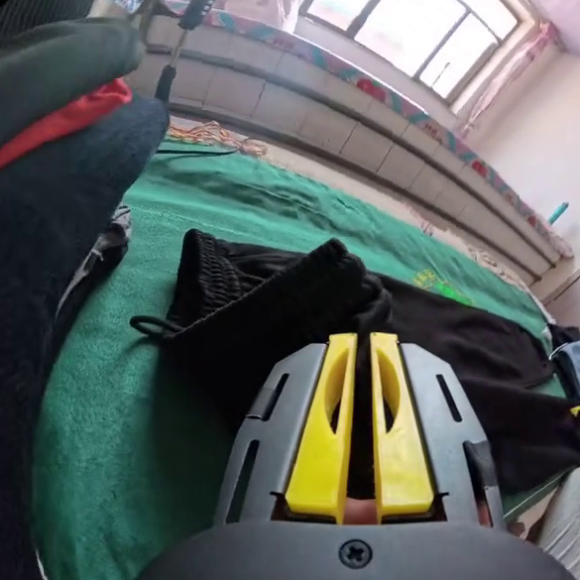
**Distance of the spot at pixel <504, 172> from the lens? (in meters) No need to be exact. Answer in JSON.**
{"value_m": 3.06}

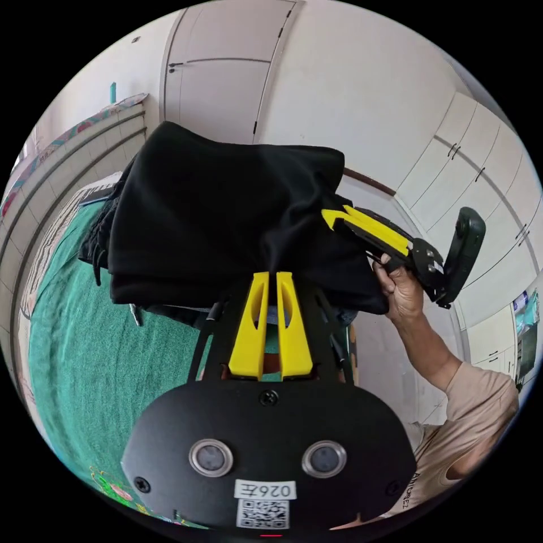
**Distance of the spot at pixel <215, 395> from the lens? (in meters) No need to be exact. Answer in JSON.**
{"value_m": 0.05}

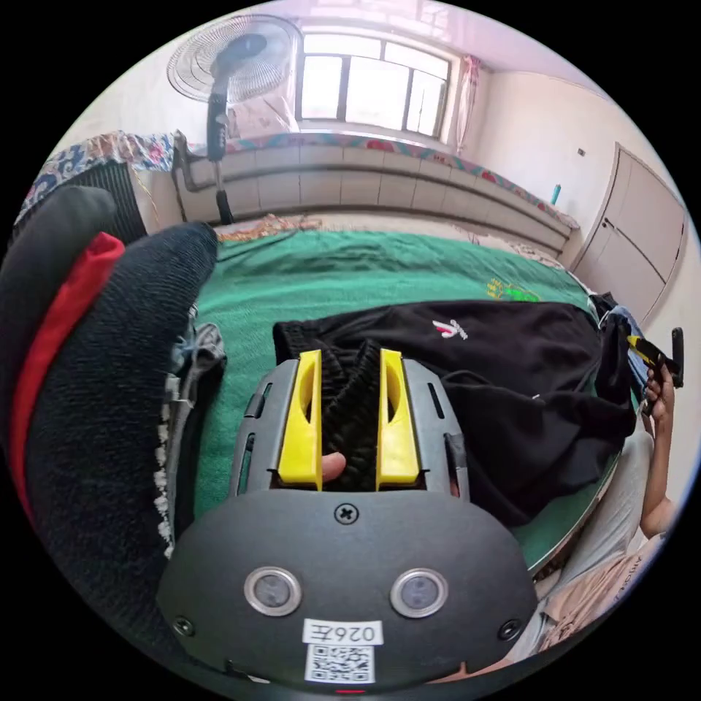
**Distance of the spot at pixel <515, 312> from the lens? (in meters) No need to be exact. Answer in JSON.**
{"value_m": 0.43}

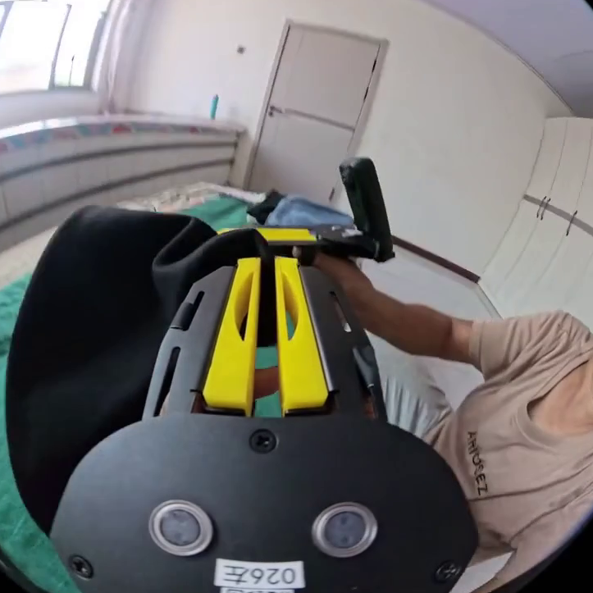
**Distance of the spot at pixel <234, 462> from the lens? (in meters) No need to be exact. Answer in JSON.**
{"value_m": 0.05}

